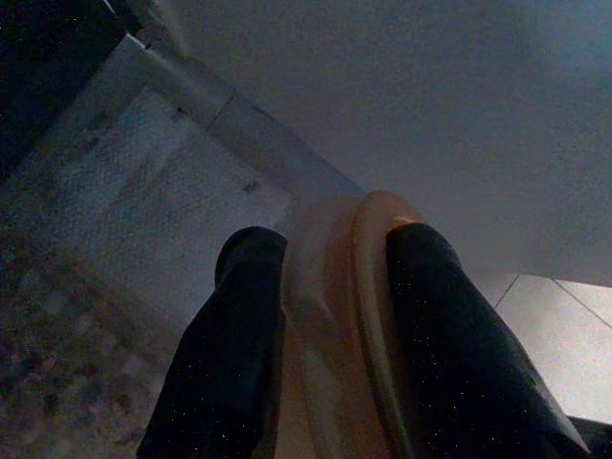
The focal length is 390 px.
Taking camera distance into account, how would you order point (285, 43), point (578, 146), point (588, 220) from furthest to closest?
point (285, 43)
point (588, 220)
point (578, 146)

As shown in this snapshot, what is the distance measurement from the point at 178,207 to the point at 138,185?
74 mm

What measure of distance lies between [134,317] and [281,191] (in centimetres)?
31.1

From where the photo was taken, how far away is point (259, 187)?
0.643 metres

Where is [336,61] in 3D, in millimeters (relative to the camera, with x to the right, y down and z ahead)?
(20, -128, 297)

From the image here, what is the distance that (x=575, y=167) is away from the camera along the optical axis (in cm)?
21.8

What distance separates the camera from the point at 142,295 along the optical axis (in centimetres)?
62.4

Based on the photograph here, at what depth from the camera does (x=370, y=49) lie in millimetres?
250

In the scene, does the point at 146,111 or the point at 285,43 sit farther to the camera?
the point at 146,111

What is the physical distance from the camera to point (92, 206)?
24.58 inches

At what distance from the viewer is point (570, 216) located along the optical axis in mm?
265

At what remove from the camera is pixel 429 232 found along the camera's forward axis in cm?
7.6

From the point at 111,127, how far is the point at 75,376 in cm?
40.1

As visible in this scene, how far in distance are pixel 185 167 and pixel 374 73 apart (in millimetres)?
438

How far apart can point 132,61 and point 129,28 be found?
5.0cm

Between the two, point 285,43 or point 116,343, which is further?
point 116,343

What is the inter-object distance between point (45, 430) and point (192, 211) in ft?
1.352

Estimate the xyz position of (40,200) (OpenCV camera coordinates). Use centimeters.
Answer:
(-43.0, -4.6, 62.0)

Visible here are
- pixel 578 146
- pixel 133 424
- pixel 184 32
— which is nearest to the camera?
pixel 578 146

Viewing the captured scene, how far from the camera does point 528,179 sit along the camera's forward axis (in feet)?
0.845

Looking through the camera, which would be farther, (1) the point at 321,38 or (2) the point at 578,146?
(1) the point at 321,38

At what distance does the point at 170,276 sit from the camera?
0.628m

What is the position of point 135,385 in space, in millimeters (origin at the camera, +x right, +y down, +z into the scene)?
(-278, 250, 620)
